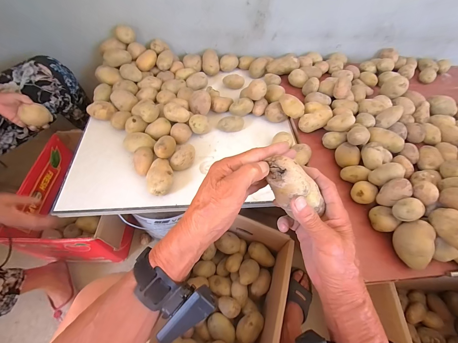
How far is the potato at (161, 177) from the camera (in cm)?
51.7
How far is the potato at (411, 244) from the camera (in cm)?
43.8
